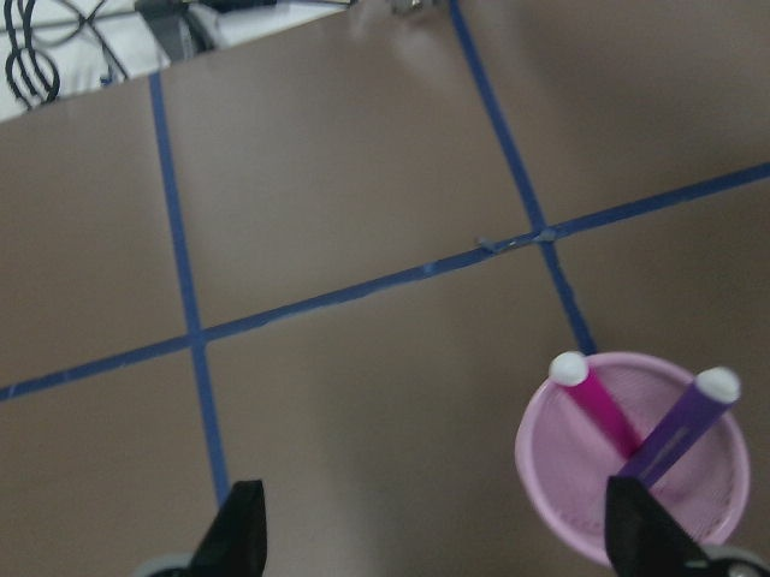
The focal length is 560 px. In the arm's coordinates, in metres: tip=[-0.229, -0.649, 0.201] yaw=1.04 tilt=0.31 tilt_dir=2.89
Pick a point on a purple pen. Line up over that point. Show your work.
Purple pen: pixel (712, 393)
Going straight down, the gripper lands at: (440, 437)
Offset right in the image ~ 0.126 m
Offset up in the image ~ 0.026 m
Image right, in the arm's axes = (cos(yaw), sin(yaw)) = (cos(1.04), sin(1.04)) = (0.506, 0.862)
Image up, in the arm's axes = (-sin(yaw), cos(yaw)) = (-0.862, 0.506)
Move = offset right * image right + offset up * image up = 0.126 * (0.506, 0.862) + 0.026 * (-0.862, 0.506) = (0.041, 0.122) m
New position = tip + move = (-0.229, -0.649) + (0.041, 0.122) = (-0.188, -0.527) m
Length of the move = sqrt(0.041**2 + 0.122**2) = 0.129 m
Lined up to begin with (within 0.02 m)? 0.129 >= 0.02, so no
